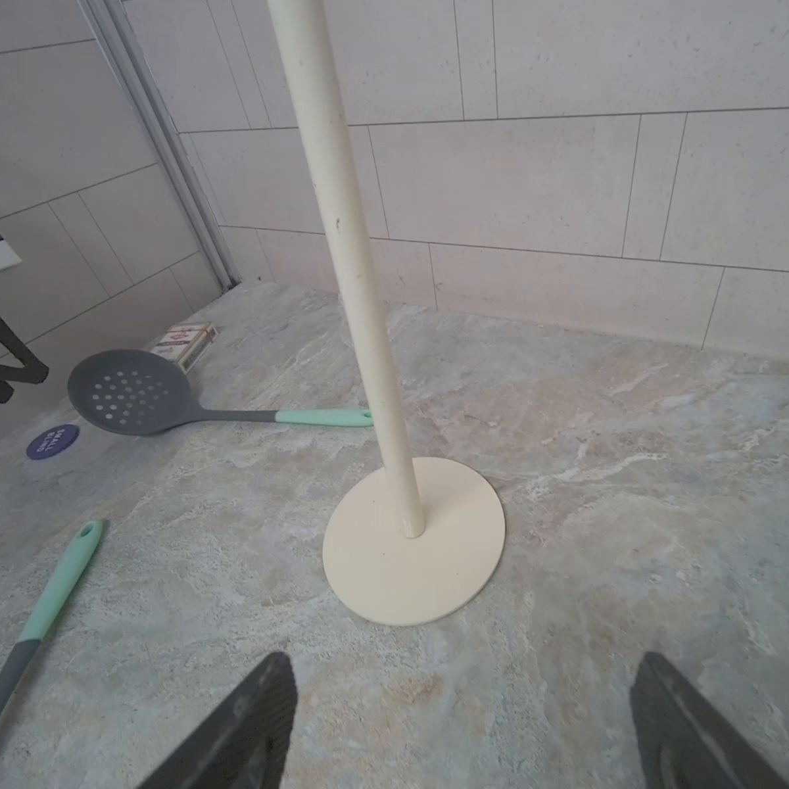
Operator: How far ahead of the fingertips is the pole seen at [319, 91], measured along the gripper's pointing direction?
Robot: 13.5 cm
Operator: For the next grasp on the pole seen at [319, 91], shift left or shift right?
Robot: left
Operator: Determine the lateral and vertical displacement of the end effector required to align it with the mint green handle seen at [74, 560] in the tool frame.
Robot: left by 31.6 cm, then down by 16.9 cm
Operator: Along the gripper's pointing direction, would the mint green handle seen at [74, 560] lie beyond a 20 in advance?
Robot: no
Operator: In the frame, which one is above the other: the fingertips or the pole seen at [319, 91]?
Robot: the pole seen at [319, 91]
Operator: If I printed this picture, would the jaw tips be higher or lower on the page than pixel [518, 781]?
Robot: higher
